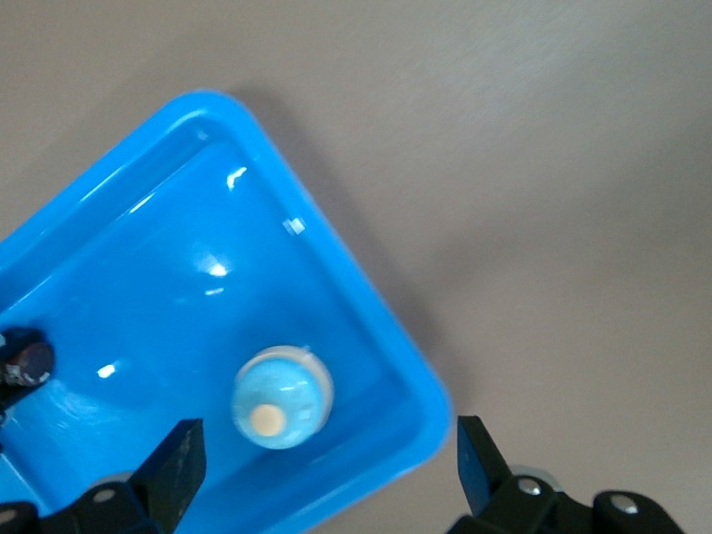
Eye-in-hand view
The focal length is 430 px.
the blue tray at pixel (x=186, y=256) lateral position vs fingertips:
103 mm to the left.
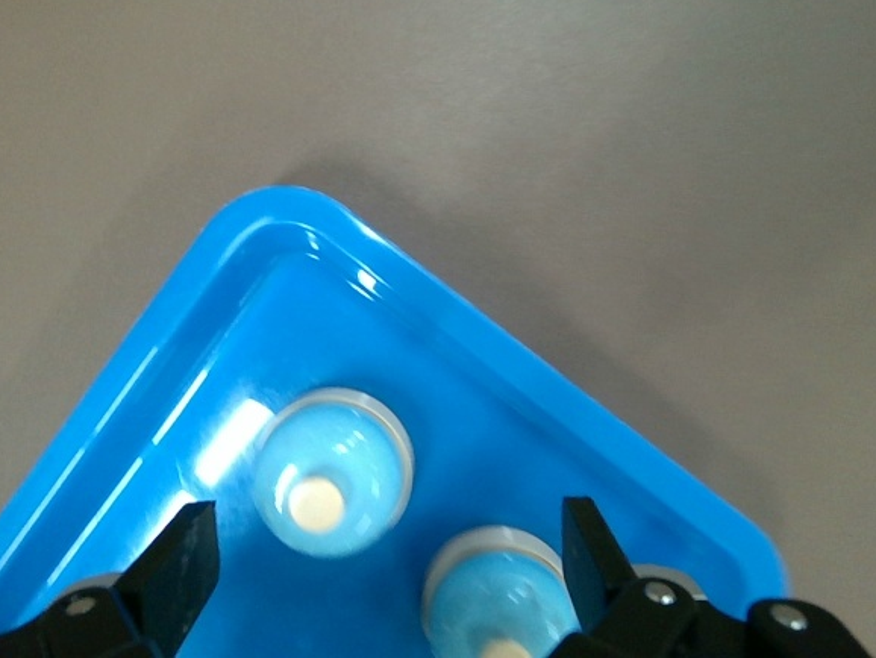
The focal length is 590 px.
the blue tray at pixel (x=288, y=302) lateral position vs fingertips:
46 mm to the left.
